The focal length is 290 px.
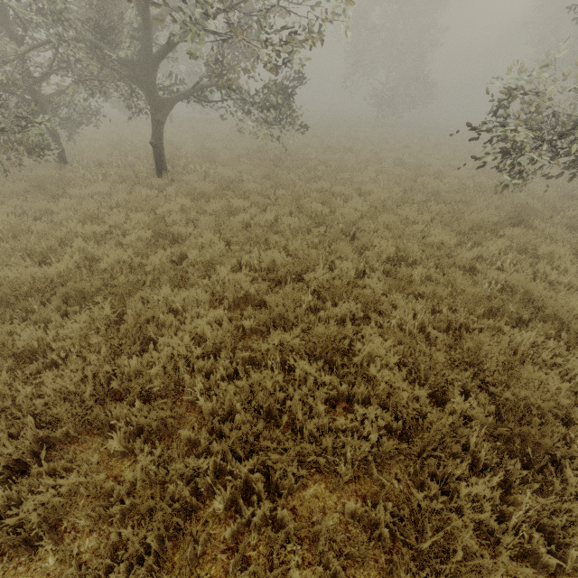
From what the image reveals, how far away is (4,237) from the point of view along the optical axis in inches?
239

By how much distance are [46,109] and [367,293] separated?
12.7 m

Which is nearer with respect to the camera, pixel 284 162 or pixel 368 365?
pixel 368 365

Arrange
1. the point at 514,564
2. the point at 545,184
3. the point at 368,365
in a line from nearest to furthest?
the point at 514,564 < the point at 368,365 < the point at 545,184

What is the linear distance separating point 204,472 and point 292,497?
891 mm

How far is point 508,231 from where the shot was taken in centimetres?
755

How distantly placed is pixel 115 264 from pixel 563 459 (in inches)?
270

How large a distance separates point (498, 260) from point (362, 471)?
5.80 meters

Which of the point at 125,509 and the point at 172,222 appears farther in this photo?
the point at 172,222

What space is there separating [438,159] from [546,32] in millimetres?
29786

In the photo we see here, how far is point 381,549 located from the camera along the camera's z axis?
2514mm

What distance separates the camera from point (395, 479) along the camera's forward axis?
9.77 feet

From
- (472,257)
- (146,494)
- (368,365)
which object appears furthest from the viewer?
(472,257)

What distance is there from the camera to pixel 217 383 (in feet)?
12.1

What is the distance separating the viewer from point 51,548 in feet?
7.97

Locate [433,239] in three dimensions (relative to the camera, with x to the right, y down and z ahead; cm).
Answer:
(332, -113, 661)

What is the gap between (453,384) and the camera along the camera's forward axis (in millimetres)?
3730

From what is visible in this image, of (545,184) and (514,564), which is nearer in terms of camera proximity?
(514,564)

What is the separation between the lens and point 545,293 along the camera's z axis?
5023mm

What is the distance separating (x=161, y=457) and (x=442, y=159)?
18984 mm

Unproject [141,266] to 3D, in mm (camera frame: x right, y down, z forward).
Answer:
(-3066, -459, 6000)

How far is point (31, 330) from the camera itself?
392 centimetres

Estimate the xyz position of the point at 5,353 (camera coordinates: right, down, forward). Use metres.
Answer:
(-3.47, 0.79, 3.55)
